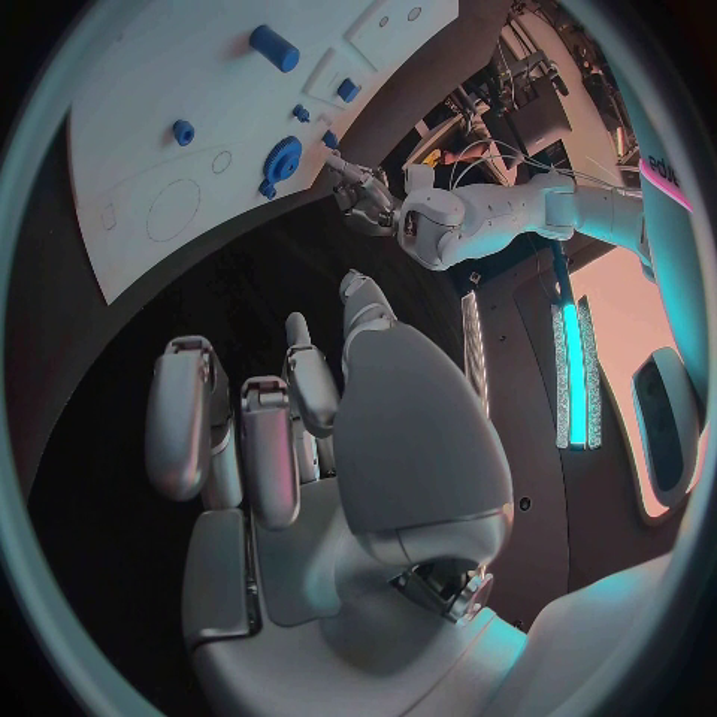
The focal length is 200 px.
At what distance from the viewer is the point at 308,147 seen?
0.246 m

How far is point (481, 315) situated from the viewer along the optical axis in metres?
2.158

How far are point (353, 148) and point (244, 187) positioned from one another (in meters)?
0.309

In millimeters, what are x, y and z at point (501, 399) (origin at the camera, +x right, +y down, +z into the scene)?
(1244, 274, 1413)

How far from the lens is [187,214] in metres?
0.152

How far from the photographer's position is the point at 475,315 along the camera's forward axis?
2.250 m

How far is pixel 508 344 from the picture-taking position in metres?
1.633

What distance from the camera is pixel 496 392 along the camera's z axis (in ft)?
4.871

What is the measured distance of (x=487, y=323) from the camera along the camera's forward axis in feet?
6.588

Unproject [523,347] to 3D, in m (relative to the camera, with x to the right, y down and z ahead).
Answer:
(1.582, -0.087, 1.475)

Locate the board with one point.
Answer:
(166, 136)

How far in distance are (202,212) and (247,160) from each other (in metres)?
0.072

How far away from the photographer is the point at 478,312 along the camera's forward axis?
2231mm
